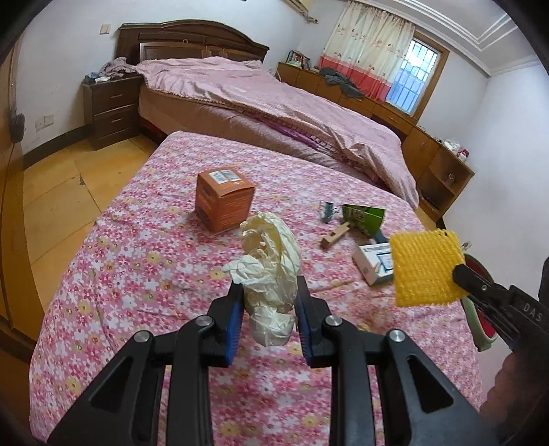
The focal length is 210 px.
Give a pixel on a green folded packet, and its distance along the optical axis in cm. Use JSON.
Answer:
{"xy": [363, 218], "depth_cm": 27.0}

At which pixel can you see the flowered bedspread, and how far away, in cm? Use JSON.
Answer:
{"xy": [137, 261], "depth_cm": 15.8}

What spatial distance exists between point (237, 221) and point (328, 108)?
163.4 centimetres

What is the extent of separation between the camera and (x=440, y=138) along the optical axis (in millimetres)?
2217

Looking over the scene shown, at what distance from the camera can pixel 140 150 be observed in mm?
1184

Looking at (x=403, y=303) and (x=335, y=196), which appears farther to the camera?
(x=335, y=196)

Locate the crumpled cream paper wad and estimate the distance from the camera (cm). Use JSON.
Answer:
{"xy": [271, 271], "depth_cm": 9.5}

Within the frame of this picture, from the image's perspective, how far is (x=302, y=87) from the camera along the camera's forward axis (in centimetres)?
270.0

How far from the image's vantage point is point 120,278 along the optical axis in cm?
14.2

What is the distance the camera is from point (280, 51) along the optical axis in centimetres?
247.3

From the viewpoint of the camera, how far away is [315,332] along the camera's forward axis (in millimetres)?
73

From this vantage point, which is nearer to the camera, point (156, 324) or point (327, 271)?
point (156, 324)

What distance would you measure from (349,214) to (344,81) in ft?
10.370

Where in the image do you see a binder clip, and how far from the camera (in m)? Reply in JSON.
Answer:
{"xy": [326, 211], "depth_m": 0.278}

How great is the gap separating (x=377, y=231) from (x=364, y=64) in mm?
3429

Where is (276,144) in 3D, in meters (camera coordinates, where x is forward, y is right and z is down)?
(0.830, 0.017, -0.341)

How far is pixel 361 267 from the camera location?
0.231 m

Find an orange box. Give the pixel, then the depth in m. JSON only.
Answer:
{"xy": [225, 199], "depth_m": 0.186}

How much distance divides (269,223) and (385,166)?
2.476 ft

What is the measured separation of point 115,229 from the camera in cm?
17.1

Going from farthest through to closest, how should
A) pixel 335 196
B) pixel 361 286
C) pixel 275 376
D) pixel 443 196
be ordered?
pixel 443 196
pixel 335 196
pixel 361 286
pixel 275 376

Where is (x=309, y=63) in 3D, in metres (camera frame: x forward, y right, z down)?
(2.675, 0.615, -2.685)

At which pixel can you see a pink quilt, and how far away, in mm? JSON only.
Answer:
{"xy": [275, 103], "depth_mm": 918}
